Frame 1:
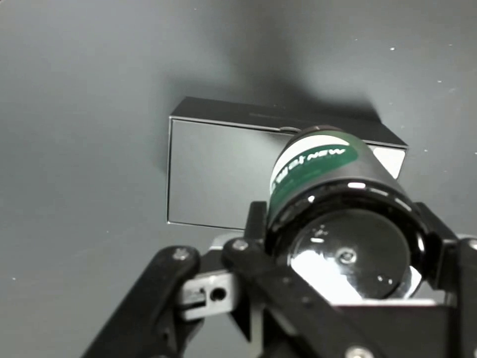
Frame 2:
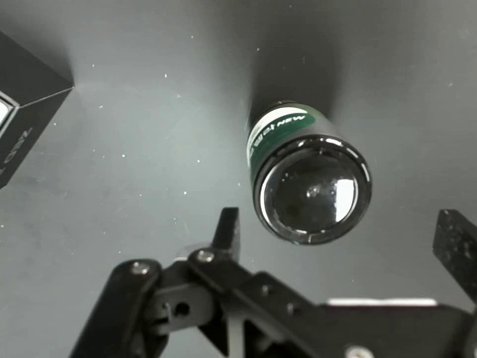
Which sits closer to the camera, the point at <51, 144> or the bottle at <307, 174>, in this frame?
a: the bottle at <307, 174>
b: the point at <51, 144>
a
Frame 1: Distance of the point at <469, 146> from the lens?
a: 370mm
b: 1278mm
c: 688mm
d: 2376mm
a
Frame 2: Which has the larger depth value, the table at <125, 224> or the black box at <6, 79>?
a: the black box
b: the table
b
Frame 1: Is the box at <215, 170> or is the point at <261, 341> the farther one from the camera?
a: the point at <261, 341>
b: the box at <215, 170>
b
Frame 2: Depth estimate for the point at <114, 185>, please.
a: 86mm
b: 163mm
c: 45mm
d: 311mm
d
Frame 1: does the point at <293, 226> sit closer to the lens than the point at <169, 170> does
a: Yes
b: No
a
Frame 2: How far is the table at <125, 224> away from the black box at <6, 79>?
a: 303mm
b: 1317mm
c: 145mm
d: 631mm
c
